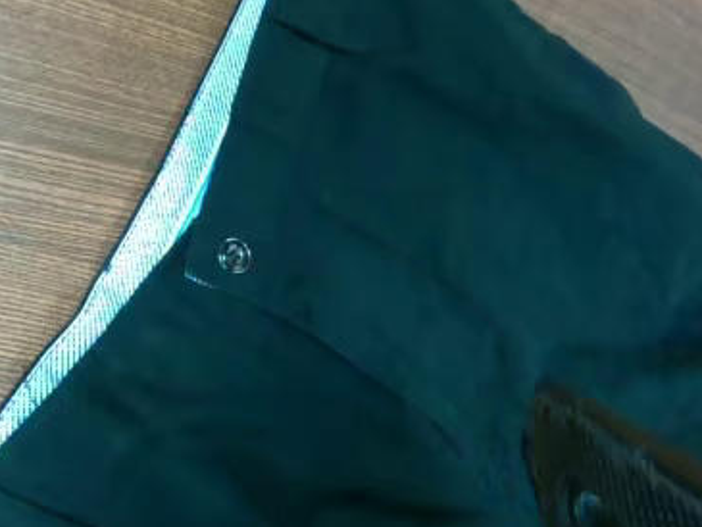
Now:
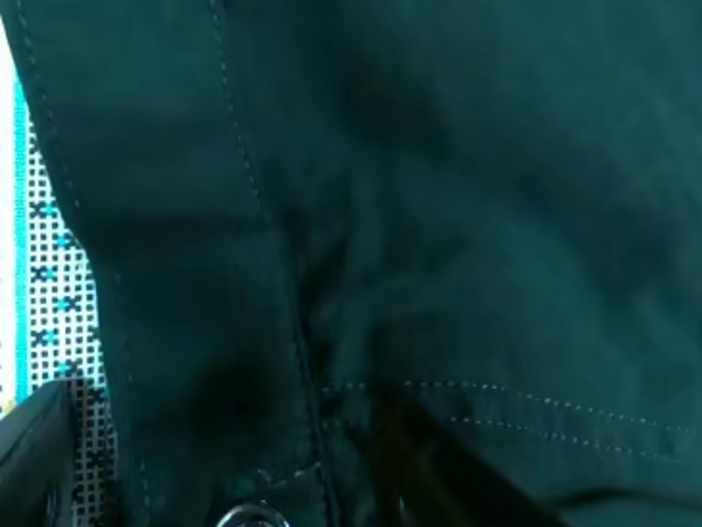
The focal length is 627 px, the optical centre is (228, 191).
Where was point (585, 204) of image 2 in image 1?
[483, 242]
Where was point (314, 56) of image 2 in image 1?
[381, 153]
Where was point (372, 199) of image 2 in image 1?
[392, 213]
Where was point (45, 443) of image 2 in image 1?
on the gripper
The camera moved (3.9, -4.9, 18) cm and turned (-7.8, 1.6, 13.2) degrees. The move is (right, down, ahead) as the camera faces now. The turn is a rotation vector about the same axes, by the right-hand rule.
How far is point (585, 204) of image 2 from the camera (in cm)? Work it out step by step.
Match in image 1: (483, 242)
Lens distortion: small
Corrected for the turn = (483, 242) rotated by (7.8, -1.6, -13.2) degrees = (459, 100)
Shift in x = 459 − 585 = -126 px
Pixels from centre = 459 − 228 = 231 px
Depth = (focal length × move right − pixels from centre × move ahead) / shift = (627 × 3.9 − 231 × 18) / (-126) = (2445.3 − 4158) / (-126) = -1712.7 / (-126) = 13.6 cm
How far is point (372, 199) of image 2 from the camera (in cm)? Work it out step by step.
Match in image 1: (392, 213)
Lens distortion: small
Corrected for the turn = (392, 213) rotated by (7.8, -1.6, -13.2) degrees = (366, 92)
Shift in y = 92 − 199 = -107 px
Pixels from centre = 92 − 191 = -99 px
Depth = (focal length × move down − pixels from centre × move ahead) / shift = (627 × (-4.9) − (-99) × 18) / (-107) = (-3072.3 − (-1782)) / (-107) = -1290.3 / (-107) = 12.1 cm
